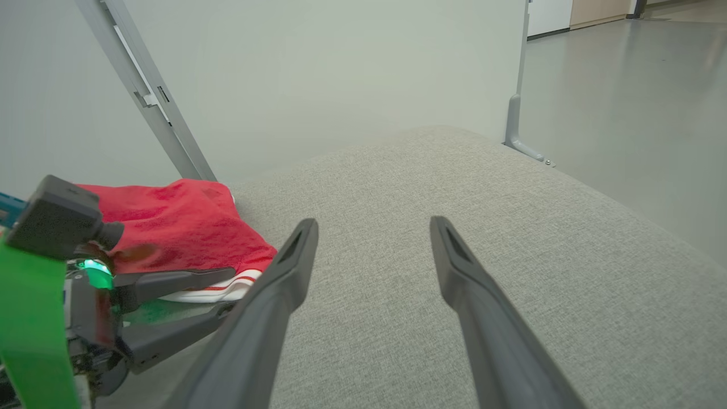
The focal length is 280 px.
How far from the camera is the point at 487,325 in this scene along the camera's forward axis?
66mm

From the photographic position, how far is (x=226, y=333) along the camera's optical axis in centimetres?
6.1

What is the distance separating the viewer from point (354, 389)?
0.17 metres

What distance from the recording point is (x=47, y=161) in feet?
1.94

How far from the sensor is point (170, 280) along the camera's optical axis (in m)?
0.21

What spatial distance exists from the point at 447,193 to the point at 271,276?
262 mm

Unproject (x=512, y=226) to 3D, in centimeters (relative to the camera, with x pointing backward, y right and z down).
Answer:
(-25.8, 13.8, 2.0)

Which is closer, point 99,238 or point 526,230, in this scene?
point 99,238

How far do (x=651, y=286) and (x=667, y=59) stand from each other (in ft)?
9.00

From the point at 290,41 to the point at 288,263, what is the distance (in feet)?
2.21

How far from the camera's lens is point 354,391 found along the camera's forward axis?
0.17m

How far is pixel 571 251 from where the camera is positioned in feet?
0.75

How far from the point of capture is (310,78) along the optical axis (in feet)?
2.21

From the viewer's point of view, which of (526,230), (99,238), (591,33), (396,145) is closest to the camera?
(99,238)

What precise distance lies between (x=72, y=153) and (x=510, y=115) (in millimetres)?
1188

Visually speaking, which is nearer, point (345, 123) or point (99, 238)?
point (99, 238)

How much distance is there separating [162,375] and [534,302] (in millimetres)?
269

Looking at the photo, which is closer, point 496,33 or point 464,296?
point 464,296

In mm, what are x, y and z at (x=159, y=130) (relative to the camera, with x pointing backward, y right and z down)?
(-638, -469, -172)

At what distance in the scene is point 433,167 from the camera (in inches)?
14.31

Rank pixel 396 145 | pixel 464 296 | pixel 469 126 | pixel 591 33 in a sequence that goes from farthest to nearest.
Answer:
pixel 591 33 → pixel 469 126 → pixel 396 145 → pixel 464 296

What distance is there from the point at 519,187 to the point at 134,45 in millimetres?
738

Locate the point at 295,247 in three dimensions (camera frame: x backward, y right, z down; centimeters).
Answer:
(-9.3, -2.2, 1.4)
